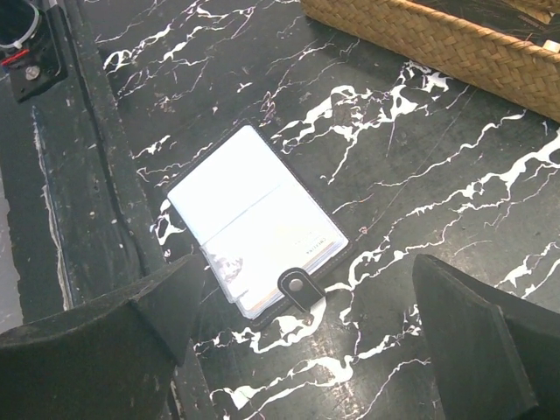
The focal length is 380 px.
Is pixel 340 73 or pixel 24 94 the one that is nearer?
pixel 340 73

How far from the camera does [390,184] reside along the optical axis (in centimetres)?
28.8

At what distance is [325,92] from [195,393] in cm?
26.9

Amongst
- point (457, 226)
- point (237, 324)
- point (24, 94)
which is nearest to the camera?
point (457, 226)

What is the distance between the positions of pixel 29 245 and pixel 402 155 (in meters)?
0.372

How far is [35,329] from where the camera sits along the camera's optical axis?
81mm

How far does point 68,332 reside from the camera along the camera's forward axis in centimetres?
7.7

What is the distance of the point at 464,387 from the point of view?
0.095m

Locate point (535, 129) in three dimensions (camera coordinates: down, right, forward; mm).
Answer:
(-59, 188, 262)

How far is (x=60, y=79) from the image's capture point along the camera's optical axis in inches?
18.18

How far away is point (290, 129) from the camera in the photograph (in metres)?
0.334

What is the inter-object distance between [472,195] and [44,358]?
26.8 cm

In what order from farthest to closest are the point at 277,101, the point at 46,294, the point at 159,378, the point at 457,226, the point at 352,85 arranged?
the point at 46,294
the point at 277,101
the point at 352,85
the point at 457,226
the point at 159,378

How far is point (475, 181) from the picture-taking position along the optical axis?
10.48 inches

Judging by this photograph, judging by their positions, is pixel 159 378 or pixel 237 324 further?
pixel 237 324

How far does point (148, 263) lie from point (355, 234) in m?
0.188

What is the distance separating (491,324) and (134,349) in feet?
0.288

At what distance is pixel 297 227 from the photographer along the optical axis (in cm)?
29.5

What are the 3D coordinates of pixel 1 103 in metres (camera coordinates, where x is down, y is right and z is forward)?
(-0.128, -0.335, 0.486)

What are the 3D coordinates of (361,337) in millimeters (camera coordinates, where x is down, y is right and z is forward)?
(90, 58, 264)

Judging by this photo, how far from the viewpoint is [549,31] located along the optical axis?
0.263 meters

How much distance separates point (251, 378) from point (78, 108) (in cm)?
34.9

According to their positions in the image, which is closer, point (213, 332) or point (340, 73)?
point (213, 332)
